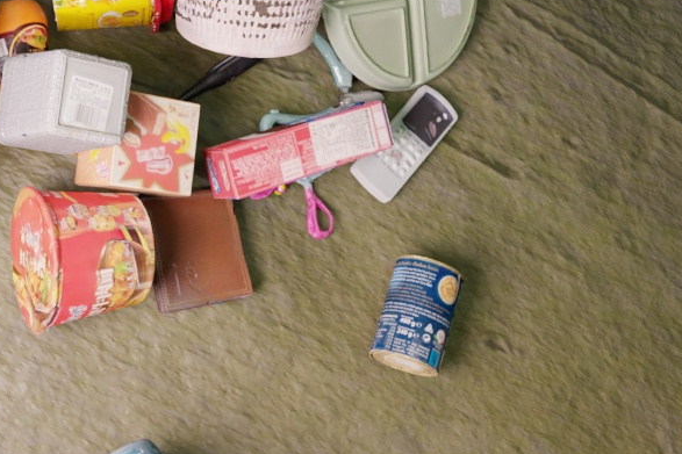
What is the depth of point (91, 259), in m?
0.978
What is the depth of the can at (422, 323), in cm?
113.9
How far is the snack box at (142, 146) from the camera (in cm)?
106.4
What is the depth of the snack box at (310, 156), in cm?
114.0
